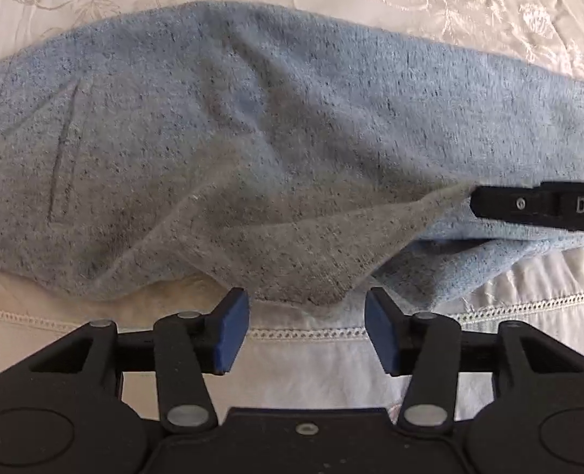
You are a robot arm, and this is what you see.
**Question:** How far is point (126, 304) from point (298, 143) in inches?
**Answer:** It comes to 5.6 inches.

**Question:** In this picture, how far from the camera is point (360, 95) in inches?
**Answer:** Close to 10.8 inches.

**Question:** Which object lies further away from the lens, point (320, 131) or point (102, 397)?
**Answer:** Probably point (320, 131).

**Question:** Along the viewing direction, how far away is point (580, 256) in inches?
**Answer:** 9.9 inches or so.

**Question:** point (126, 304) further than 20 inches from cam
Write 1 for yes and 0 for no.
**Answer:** 0

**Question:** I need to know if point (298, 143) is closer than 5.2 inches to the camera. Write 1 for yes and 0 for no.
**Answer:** 0

